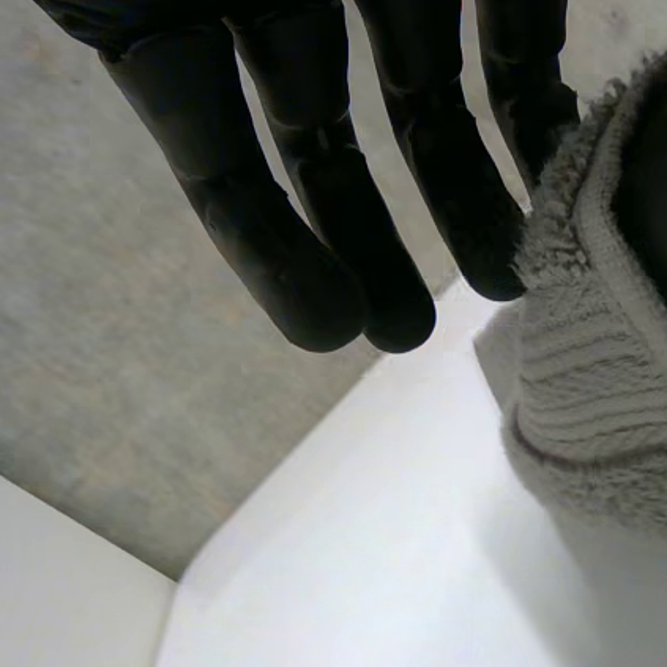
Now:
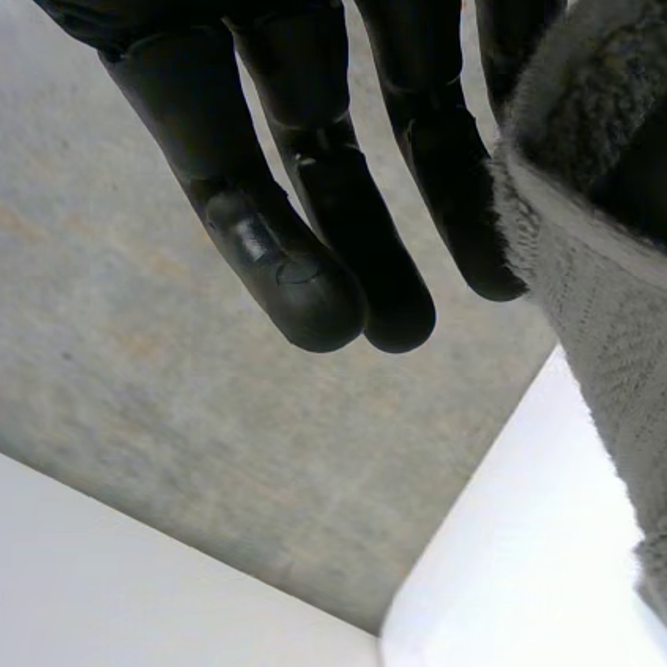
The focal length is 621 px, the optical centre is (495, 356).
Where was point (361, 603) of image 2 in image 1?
[166, 541]
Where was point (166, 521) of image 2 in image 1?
out of view
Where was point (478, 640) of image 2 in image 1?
[264, 606]
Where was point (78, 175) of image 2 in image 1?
out of view
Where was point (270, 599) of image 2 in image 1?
[40, 519]
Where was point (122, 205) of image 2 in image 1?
out of view
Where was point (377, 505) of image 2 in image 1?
[204, 429]
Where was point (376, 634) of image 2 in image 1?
[175, 579]
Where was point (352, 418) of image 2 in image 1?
[188, 319]
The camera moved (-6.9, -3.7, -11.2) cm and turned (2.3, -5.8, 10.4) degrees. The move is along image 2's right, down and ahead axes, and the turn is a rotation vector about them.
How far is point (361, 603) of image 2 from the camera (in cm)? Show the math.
Same point in image 1: (166, 541)
Lens distortion: small
Corrected for the turn = (166, 541) rotated by (-2.3, 5.8, -10.4) degrees = (277, 609)
Shift in x = 277 - 361 = -84 px
Pixels from centre = 277 - 495 = -218 px
Depth = (focal length × move right - pixels from centre × move ahead) / shift = (621 × (-6.9) - (-218) × (-11.2)) / (-84) = (-4284.9 - 2441.6) / (-84) = -6726.5 / (-84) = 80.1 cm
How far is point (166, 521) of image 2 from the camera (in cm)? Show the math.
Same point in image 1: out of view, so can't triangulate
Estimated depth ≈ 71.5 cm
